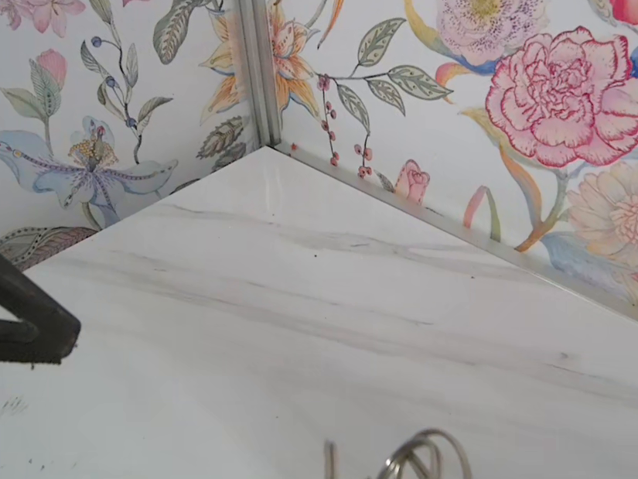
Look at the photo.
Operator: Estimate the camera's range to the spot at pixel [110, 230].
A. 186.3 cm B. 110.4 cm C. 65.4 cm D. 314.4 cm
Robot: C
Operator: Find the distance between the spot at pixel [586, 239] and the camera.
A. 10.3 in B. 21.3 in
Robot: B
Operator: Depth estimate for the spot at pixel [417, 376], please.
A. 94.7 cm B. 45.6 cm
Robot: B
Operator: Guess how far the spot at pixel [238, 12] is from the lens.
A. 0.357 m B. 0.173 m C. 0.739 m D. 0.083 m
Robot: C
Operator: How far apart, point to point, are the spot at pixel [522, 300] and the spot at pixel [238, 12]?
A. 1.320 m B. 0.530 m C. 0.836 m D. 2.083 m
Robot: B
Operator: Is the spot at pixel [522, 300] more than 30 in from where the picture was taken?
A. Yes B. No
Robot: B
